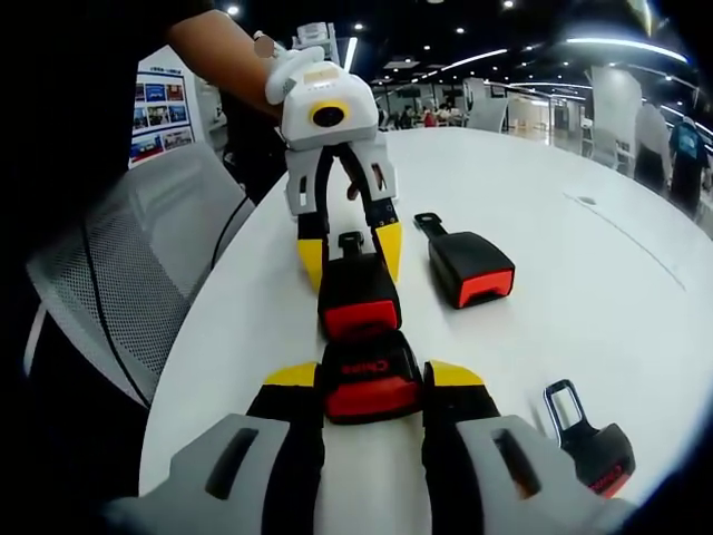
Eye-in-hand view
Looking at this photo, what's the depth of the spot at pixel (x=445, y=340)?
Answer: I'd estimate 143 mm.
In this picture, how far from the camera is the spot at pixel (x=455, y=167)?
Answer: Estimated at 496 mm.
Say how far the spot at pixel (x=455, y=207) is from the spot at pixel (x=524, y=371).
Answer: That's roughly 249 mm.
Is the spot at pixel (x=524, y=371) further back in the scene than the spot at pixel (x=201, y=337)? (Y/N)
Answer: N
